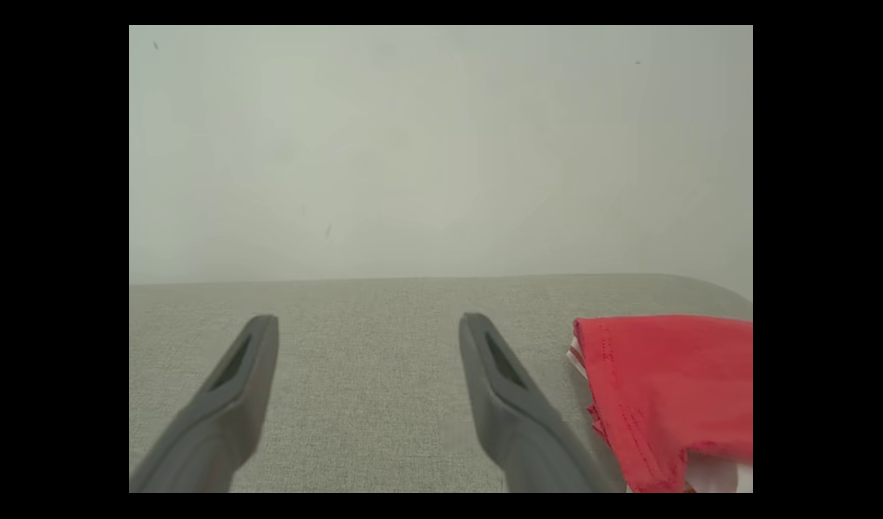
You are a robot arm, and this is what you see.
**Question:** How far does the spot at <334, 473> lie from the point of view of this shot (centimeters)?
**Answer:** 24.6

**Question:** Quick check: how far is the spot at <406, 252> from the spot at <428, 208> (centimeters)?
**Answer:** 6.8

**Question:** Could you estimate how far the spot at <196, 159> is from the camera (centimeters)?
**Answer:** 55.9

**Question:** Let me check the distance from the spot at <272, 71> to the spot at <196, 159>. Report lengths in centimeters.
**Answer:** 15.2

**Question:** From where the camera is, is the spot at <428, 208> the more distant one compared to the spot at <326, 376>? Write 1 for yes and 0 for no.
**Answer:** 1

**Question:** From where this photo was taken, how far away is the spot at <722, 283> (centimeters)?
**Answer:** 67.8

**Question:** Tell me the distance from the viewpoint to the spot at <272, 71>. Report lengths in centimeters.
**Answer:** 52.9

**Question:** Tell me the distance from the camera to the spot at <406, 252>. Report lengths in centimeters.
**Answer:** 63.0

